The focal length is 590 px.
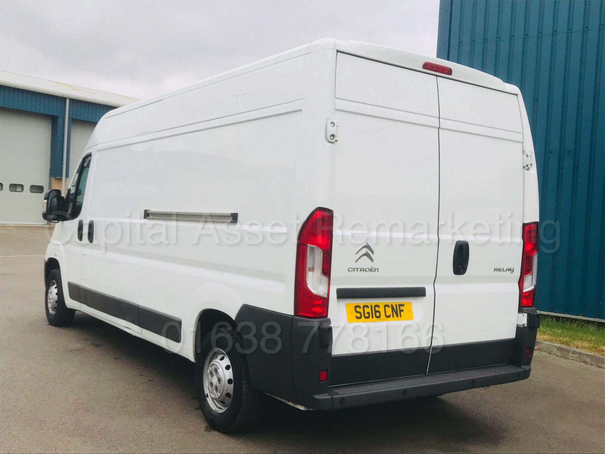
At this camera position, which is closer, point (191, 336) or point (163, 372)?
point (191, 336)

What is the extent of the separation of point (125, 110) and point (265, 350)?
10.4 ft

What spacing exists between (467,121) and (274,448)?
252 cm

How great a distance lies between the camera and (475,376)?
395cm

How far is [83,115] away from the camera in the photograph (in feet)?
90.9

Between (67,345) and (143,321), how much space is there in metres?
1.72

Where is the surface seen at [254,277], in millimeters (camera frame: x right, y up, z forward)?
(-304, -318, 3754)

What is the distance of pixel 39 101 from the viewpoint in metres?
26.0

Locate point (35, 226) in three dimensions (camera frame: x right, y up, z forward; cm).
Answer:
(-1181, 2, 2630)

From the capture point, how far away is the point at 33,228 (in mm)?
25359

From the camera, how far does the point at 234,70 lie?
4215 millimetres

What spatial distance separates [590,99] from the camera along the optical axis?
812cm

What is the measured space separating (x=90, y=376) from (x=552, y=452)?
147 inches

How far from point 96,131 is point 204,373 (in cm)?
334

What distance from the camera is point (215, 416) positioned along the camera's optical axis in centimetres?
405

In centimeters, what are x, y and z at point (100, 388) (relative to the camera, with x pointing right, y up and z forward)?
(-166, -132, 487)

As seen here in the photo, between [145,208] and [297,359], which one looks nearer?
[297,359]

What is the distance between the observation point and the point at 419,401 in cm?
498

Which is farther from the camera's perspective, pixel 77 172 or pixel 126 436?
pixel 77 172

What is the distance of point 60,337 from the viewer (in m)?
6.55

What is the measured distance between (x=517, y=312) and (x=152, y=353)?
143 inches

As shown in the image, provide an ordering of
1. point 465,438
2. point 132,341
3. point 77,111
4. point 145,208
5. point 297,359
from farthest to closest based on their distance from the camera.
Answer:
point 77,111, point 132,341, point 145,208, point 465,438, point 297,359

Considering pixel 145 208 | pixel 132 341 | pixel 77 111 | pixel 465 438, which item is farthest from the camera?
pixel 77 111
